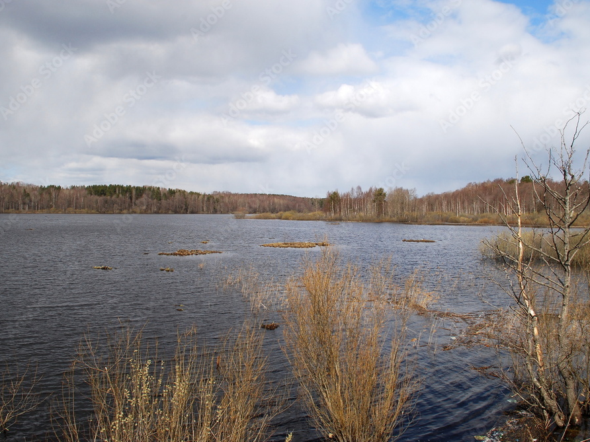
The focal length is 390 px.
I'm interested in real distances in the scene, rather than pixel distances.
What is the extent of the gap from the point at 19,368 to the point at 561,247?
30970 millimetres

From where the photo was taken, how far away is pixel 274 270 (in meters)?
28.0

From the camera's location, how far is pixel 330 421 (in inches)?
293

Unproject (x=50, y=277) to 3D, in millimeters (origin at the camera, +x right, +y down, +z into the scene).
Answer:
(-15105, 3530, 23955)

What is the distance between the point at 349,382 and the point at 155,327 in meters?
10.5

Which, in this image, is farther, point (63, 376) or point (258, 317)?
point (258, 317)

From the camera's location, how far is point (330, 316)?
7.39m

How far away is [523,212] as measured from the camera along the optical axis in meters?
9.36

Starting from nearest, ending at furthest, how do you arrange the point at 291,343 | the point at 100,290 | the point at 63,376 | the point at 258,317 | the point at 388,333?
the point at 291,343 < the point at 63,376 < the point at 388,333 < the point at 258,317 < the point at 100,290

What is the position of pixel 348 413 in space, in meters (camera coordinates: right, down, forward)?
(0.87, 3.16, 6.31)

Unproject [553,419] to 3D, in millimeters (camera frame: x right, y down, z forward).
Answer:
(5182, 4000, 7742)

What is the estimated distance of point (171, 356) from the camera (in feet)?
38.7

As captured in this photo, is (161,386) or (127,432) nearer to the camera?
(127,432)

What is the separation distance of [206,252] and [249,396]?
3125 cm

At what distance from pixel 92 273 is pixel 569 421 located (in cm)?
2633

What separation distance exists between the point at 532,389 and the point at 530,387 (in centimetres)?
34

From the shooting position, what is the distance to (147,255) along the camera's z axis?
36.0m

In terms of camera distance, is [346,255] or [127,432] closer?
[127,432]

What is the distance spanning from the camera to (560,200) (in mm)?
6883

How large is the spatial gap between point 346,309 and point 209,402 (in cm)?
318

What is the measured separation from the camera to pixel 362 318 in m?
14.3

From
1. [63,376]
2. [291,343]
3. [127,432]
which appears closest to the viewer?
[127,432]

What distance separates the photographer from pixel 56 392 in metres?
9.51
